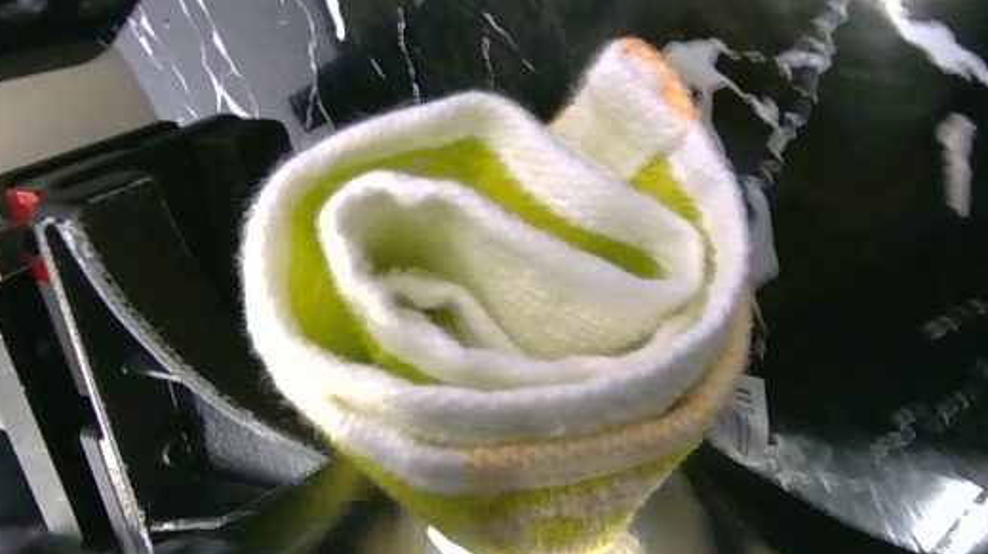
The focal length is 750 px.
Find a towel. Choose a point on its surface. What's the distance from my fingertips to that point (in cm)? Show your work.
Where the fingertips would meet: at (533, 408), depth ≈ 14.9 cm
Towel: at (494, 297), depth ≈ 8.4 cm
Forward = object depth - fingertip depth = 8.4 - 14.9 = -6.5 cm
Right of the fingertips ≈ -0.4 cm
Down from the fingertips ≈ -2.1 cm
Total distance = √(forward² + right² + down²) = √((-6.5)² + (-0.4)² + (-2.1)²) = 6.8 cm
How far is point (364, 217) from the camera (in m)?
0.083
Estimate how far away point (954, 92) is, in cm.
7.7
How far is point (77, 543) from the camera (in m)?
0.167
